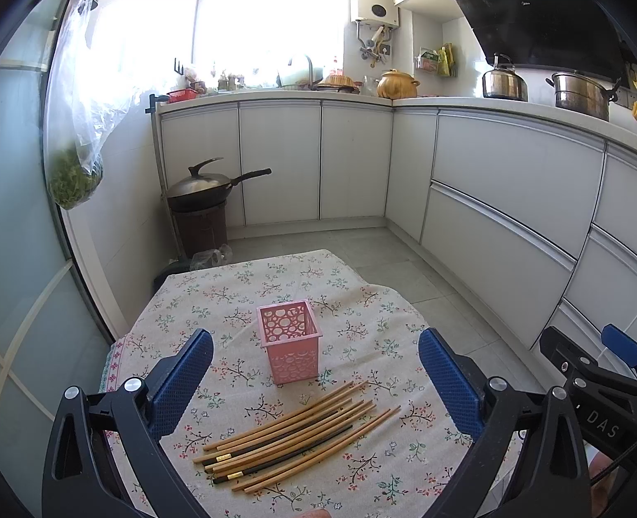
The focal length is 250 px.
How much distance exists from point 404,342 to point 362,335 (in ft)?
0.260

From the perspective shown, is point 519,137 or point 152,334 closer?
point 152,334

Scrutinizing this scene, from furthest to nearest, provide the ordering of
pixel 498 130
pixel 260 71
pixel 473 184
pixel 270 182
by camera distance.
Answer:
pixel 260 71, pixel 270 182, pixel 473 184, pixel 498 130

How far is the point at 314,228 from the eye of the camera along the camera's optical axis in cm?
143.3

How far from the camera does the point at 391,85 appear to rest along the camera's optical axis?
105.6cm

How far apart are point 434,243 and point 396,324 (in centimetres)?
72.5

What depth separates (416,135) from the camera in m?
1.036

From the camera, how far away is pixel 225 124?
1028mm

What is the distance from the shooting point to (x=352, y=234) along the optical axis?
1455 millimetres

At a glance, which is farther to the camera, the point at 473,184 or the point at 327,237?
the point at 327,237

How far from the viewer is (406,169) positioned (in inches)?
46.63

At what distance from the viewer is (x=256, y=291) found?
20.98 inches

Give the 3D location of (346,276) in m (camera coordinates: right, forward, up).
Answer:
(0.066, 0.589, -0.042)

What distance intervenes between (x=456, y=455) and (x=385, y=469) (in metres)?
0.101

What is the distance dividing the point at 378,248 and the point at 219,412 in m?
1.156

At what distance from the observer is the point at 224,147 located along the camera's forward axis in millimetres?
1079

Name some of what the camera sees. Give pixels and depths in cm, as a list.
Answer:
- pink perforated utensil holder (289, 341): 30.1 cm
- chopsticks (291, 429): 27.8 cm
- floral tablecloth (243, 288): 54.0 cm

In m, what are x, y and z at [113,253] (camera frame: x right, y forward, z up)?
(-0.629, 0.595, 0.020)
